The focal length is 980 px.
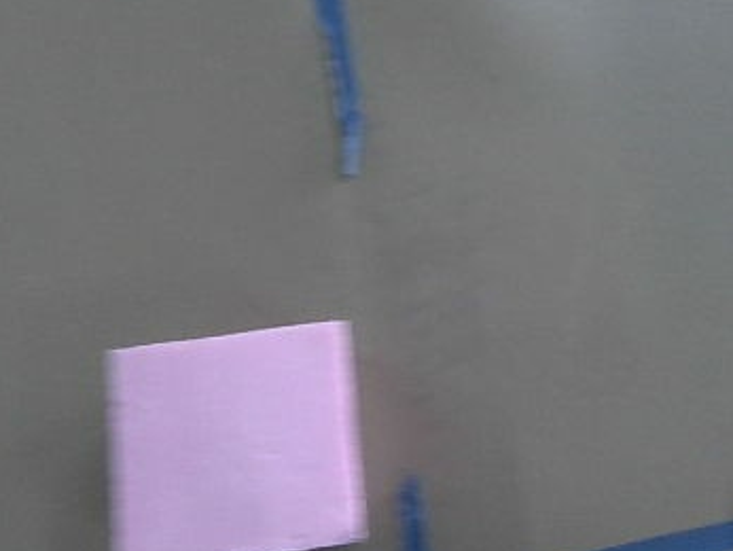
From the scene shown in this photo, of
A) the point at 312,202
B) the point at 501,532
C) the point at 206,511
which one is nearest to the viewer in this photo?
the point at 206,511

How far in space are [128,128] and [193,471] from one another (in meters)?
0.135

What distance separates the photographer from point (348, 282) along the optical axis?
33.4 centimetres

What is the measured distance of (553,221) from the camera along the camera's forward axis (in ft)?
1.115

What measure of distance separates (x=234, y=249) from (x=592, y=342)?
0.413 ft

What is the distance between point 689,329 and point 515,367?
0.062 metres

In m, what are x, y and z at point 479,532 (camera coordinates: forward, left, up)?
(0.318, -0.037, -0.084)

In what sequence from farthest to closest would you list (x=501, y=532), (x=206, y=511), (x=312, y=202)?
(x=312, y=202) → (x=501, y=532) → (x=206, y=511)

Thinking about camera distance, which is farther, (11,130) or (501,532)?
(11,130)

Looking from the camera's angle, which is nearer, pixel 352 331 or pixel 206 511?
pixel 206 511

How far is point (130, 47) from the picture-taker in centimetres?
34.9

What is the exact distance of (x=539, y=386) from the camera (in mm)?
328

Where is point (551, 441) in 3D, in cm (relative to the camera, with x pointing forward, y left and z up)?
(32.5, -6.2, -5.6)

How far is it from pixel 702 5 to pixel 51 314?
25.5 cm

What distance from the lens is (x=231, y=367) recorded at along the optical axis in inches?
10.58

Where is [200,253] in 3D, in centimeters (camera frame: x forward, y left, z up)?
(33.5, 5.6, 0.7)

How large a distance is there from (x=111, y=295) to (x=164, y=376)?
0.241 ft

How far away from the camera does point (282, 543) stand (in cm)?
26.0

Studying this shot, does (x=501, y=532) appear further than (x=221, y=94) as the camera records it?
No

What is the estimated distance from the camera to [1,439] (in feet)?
1.056

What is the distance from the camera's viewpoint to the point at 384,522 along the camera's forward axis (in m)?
0.319

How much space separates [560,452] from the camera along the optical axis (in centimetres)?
32.4

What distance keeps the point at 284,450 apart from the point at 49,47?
0.574ft
